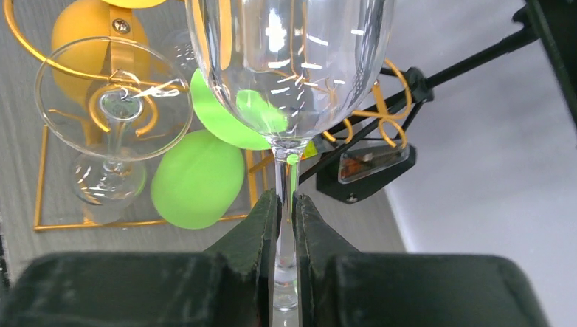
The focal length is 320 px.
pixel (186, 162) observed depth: 261 millimetres
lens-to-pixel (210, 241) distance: 521 millimetres
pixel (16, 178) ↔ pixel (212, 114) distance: 371 millimetres
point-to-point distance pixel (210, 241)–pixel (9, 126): 313 millimetres
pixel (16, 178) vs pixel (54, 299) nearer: pixel (54, 299)
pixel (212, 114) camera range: 197 millimetres
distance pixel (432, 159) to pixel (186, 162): 608 millimetres
